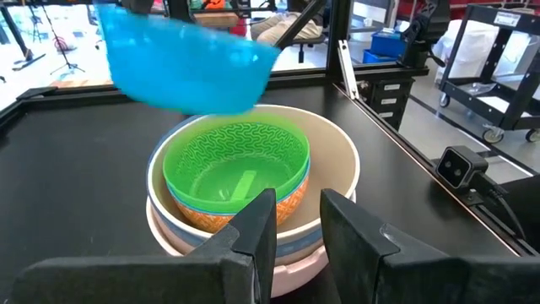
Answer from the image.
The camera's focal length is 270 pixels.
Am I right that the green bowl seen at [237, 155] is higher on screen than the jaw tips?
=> yes
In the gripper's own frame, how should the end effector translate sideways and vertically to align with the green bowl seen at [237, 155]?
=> 4.6 centimetres to the left, 4.0 centimetres down
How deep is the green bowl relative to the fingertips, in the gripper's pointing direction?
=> 16.1 centimetres
